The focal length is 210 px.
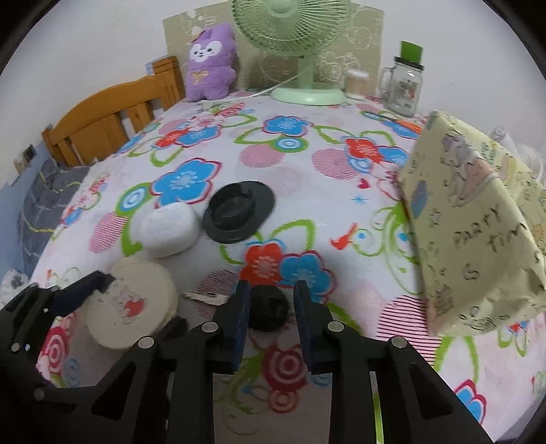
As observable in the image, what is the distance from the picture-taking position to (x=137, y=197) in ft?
0.68

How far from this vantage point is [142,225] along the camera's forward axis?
6.01 inches

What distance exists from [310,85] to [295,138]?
0.761ft

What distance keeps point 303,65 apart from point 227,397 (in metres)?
0.53

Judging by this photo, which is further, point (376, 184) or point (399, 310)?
point (376, 184)

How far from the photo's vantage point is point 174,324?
10.2 cm

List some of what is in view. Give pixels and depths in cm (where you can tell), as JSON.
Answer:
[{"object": "yellow bag", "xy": [471, 219]}, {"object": "small black knob", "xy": [268, 313], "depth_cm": 11.6}]

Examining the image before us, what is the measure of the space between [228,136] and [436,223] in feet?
0.91

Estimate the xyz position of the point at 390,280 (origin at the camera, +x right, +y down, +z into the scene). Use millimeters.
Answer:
(87, 34, 133)

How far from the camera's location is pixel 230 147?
0.836 ft

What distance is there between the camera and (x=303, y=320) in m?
0.09

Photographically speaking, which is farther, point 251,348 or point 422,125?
point 422,125

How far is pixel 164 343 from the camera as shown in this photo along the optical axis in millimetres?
68

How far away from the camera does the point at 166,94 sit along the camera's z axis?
466mm

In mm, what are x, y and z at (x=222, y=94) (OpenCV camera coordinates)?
(-118, -337, 417)

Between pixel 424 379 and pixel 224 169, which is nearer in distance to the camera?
pixel 424 379

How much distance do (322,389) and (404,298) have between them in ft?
0.28

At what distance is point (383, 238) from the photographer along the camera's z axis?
15.7 centimetres
